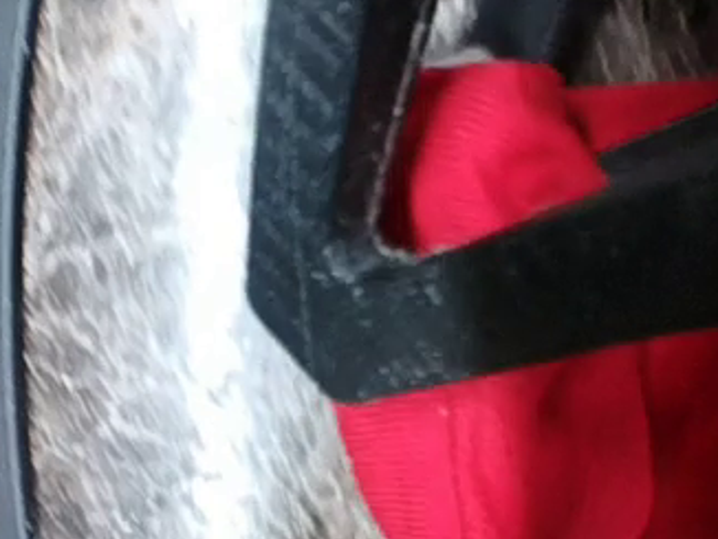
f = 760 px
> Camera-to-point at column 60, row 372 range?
Relative to the camera, the point at column 60, row 372 sits at a depth of 10.0 cm.
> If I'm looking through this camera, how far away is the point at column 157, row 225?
Seen from the camera, the point at column 157, row 225 lies at a depth of 9.6 cm.
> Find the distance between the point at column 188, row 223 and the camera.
Measured from the camera, the point at column 188, row 223 is 9.5 cm away.
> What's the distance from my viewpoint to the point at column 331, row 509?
The point at column 331, row 509 lies at roughly 10.0 cm from the camera.
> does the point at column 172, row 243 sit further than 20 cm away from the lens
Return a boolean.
False
